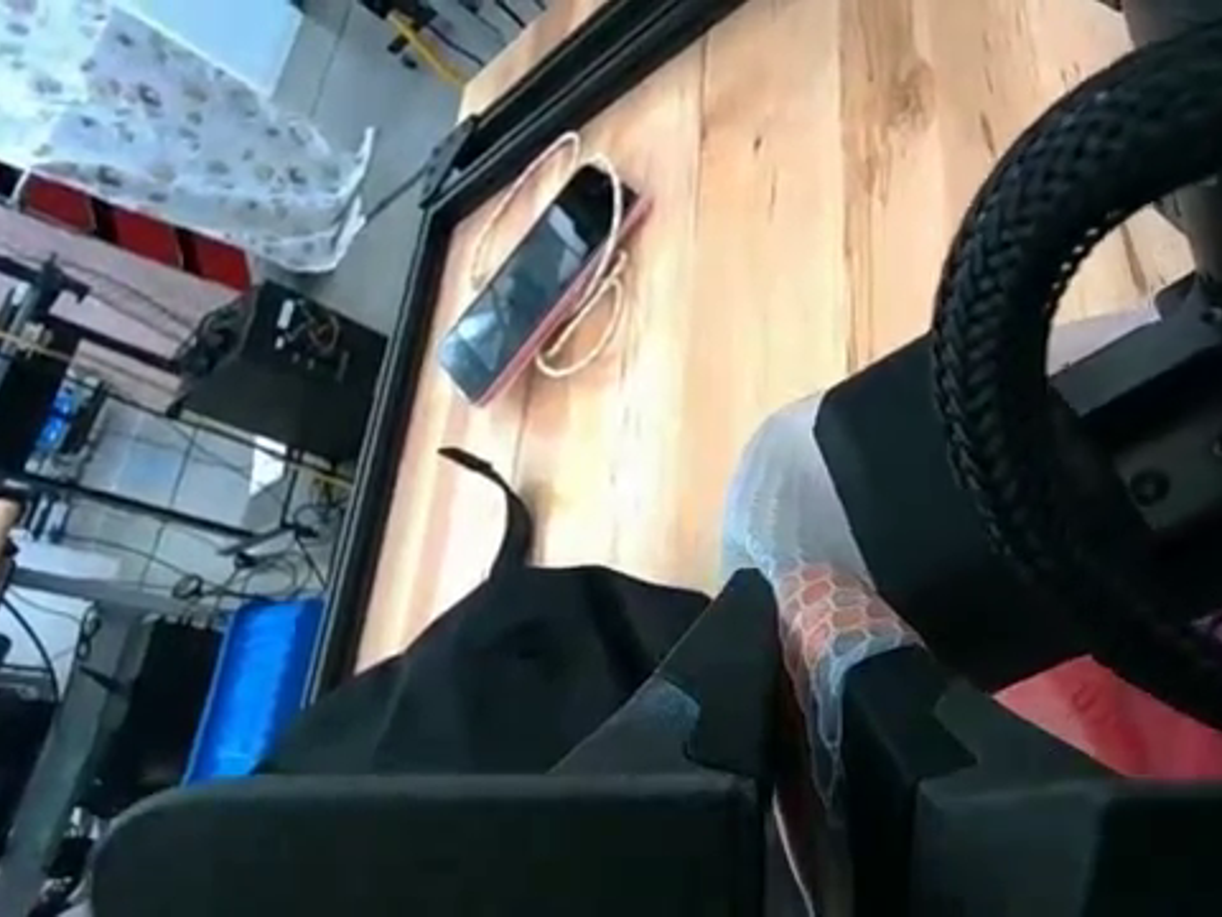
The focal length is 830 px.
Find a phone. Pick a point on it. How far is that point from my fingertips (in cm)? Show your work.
Where the fingertips would meet: pixel (785, 609), depth ≈ 11.0 cm
Phone: pixel (518, 309), depth ≈ 47.5 cm
Forward = object depth − fingertip depth = 47.5 − 11.0 = 36.5 cm
Right of the fingertips ≈ -12.0 cm
Down from the fingertips ≈ -10.9 cm
Straight-line distance = √(forward² + right² + down²) = √(36.5² + (-12.0)² + (-10.9)²) = 39.9 cm
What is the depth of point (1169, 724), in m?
0.20
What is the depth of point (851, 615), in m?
0.09
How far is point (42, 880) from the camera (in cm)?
208.0
